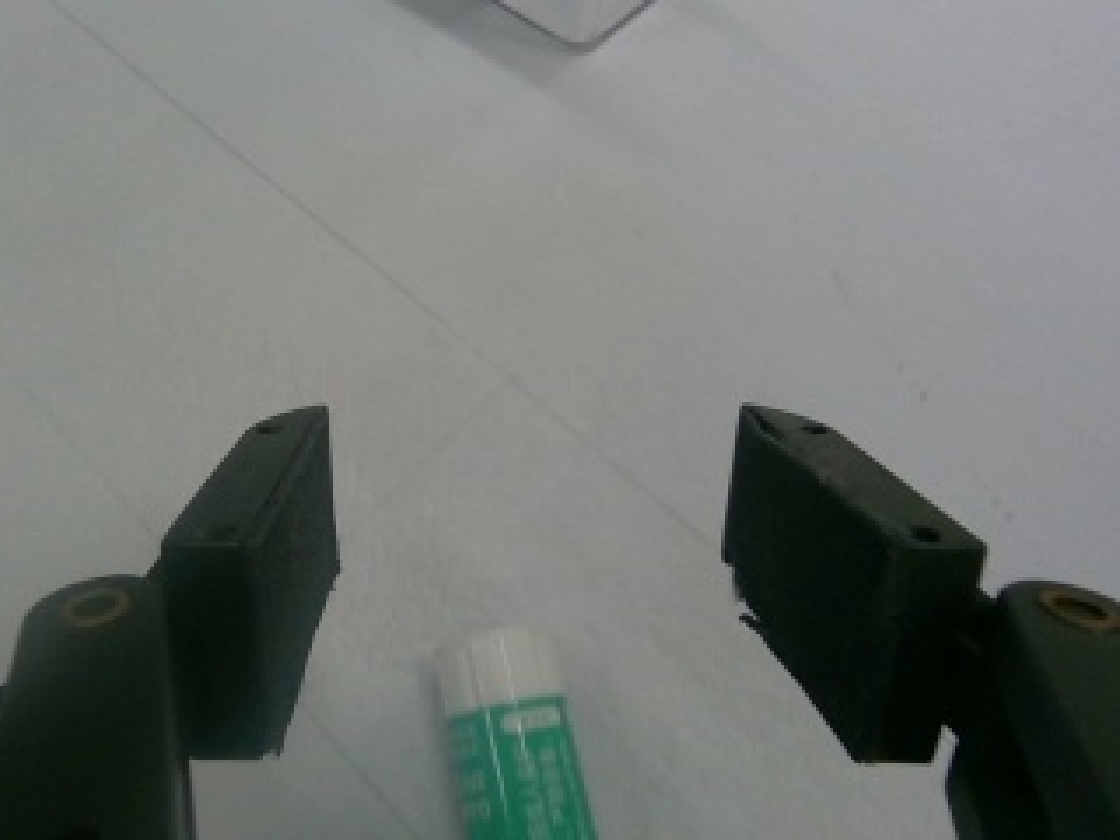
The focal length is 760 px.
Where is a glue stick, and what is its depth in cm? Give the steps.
Position in the image: (512, 757)
Edges: (451, 754), (567, 729)
Apparent size = sqrt((567 - 451)**2 + (754 - 729)**2) = 119 px
Real size ~ 2.4 cm
Distance from the camera = focal length * real size / apparent size = 760 * 2.4 / 119 = 15.3 cm
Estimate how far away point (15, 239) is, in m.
0.226
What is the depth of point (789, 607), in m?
0.085
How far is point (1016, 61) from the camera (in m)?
0.244
